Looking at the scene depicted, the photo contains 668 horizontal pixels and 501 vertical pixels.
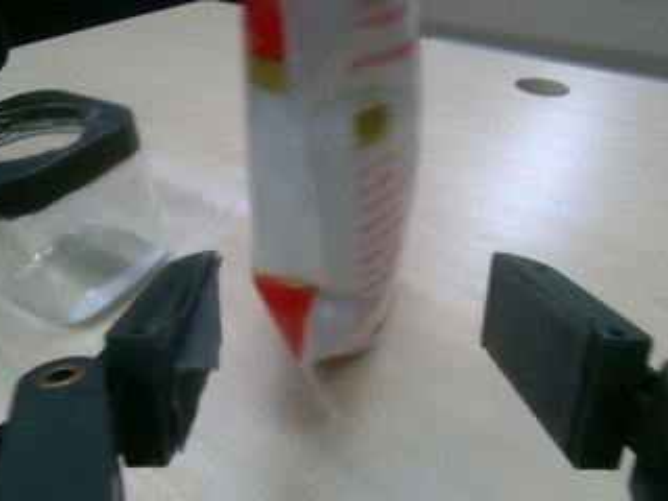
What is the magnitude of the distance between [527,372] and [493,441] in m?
0.095

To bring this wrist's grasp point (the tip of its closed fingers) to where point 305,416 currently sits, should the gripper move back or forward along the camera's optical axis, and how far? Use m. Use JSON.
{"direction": "forward", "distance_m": 0.064}

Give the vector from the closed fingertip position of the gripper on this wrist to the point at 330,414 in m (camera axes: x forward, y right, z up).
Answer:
(0.064, -0.004, -0.056)

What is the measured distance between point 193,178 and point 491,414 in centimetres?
23.9

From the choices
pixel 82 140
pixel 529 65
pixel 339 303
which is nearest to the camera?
pixel 339 303

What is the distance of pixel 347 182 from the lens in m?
0.118

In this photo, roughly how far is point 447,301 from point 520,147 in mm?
177

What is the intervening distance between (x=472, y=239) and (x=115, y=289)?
0.643 feet

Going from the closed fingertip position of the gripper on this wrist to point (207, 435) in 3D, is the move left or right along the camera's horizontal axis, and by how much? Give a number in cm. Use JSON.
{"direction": "left", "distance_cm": 5.1}

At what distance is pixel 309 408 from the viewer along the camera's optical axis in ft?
0.588

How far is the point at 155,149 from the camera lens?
345 millimetres

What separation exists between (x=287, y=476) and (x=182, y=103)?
34.8cm

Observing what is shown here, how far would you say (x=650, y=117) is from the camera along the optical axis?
0.376 m

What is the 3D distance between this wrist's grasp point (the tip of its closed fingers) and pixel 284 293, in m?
0.043

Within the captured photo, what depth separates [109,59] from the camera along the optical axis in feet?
1.609

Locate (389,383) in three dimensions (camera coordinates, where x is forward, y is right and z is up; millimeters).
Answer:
(188, 23, -55)

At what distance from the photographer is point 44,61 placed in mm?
488

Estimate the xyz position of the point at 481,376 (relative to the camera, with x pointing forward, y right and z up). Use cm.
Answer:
(19.1, 6.1, -5.2)

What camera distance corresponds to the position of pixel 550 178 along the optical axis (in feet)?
1.011

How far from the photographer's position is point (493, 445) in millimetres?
168

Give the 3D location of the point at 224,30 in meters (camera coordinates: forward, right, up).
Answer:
(0.561, -0.138, 0.277)

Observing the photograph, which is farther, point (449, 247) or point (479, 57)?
point (479, 57)

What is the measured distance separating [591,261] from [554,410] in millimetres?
191

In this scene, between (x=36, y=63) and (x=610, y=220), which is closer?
(x=610, y=220)

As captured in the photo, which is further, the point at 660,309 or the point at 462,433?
the point at 660,309

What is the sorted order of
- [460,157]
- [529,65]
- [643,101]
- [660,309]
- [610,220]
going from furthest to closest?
[529,65] → [643,101] → [460,157] → [610,220] → [660,309]

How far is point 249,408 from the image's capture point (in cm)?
17.9
